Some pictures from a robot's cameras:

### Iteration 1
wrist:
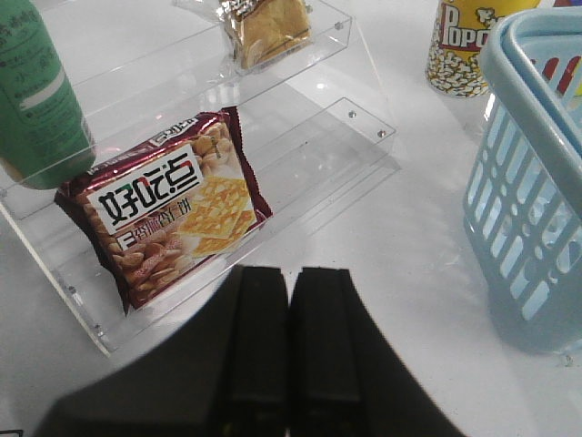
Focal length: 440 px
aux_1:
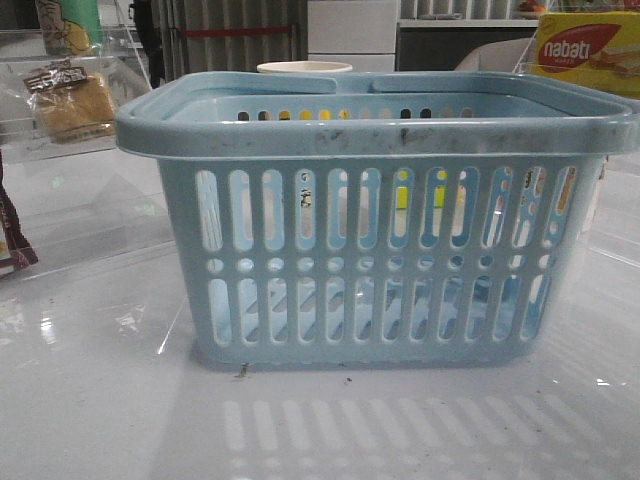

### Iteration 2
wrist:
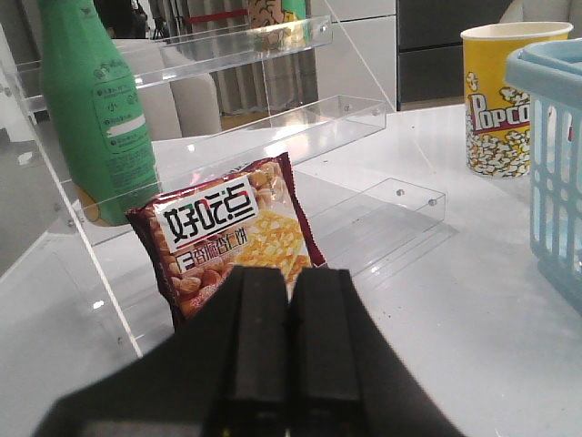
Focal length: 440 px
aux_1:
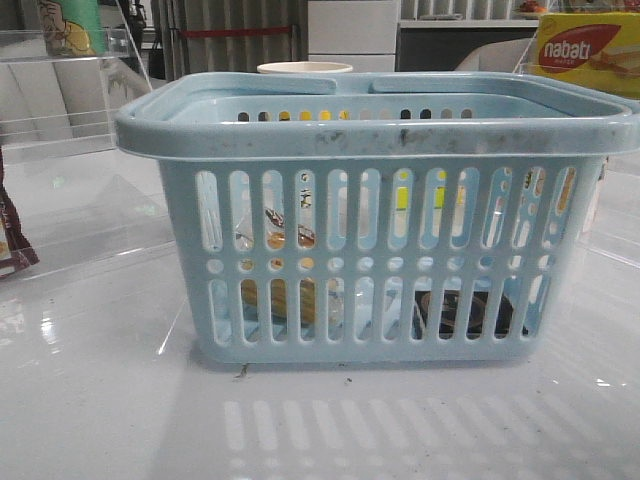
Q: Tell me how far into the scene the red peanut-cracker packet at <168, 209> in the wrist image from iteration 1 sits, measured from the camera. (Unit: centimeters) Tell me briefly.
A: Approximately 33.6 cm.
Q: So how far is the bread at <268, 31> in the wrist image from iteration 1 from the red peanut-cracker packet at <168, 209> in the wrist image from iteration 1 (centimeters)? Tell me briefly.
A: About 18.6 cm.
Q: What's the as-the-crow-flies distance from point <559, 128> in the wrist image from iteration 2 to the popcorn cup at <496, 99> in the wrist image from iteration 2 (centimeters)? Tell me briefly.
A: Around 23.0 cm.
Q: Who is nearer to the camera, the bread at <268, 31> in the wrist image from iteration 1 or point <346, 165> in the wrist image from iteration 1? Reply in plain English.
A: The bread at <268, 31> in the wrist image from iteration 1, I think.
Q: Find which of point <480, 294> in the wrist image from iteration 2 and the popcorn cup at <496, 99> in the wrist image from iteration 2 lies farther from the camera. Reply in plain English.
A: Probably the popcorn cup at <496, 99> in the wrist image from iteration 2.
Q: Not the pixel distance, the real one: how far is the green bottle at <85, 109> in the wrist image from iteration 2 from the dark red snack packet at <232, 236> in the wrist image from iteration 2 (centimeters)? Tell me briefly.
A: About 13.9 cm, straight-line.
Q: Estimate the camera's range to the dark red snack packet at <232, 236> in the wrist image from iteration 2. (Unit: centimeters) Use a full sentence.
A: The camera is 35.0 cm from the dark red snack packet at <232, 236> in the wrist image from iteration 2.
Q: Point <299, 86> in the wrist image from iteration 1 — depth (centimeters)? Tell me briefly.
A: The depth is 57.6 cm.
